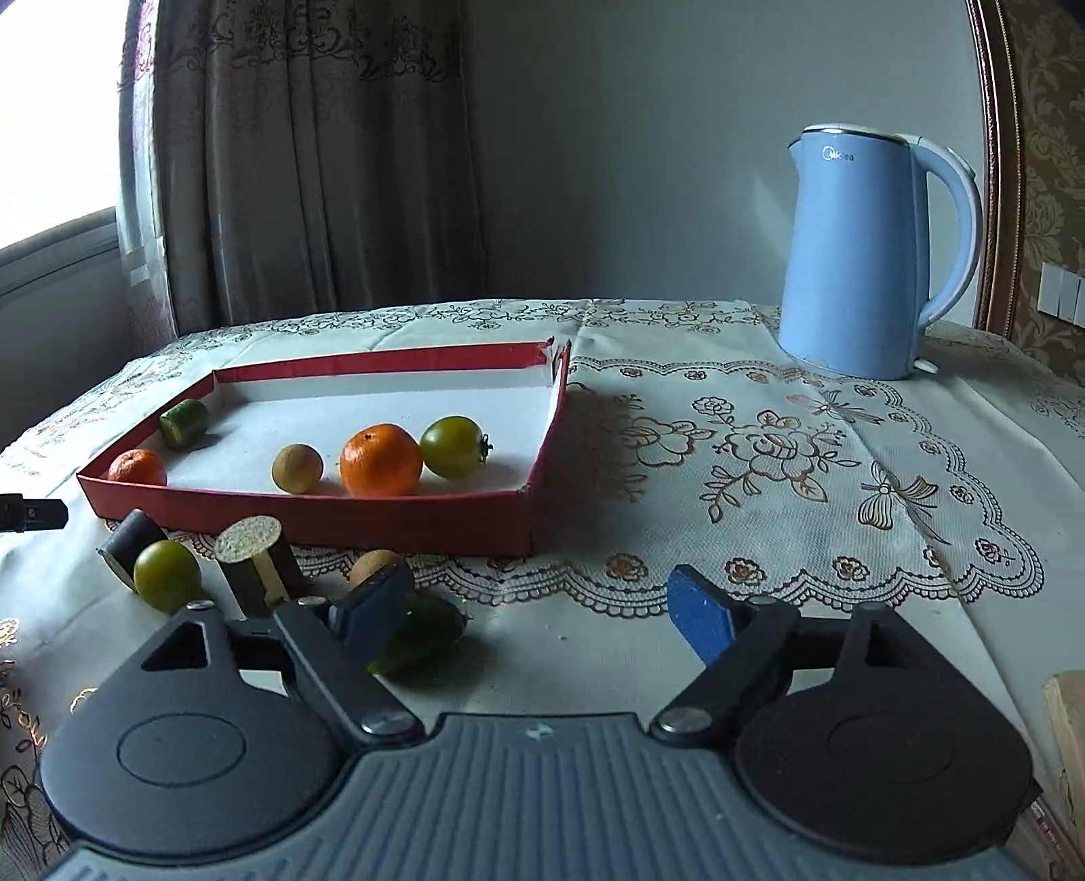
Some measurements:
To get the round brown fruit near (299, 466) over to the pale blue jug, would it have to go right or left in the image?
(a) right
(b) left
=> a
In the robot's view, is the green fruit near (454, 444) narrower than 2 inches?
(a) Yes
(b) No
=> a
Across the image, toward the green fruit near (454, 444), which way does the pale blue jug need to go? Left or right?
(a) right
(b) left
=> b
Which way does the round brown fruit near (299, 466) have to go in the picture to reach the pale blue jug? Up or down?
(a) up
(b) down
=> a
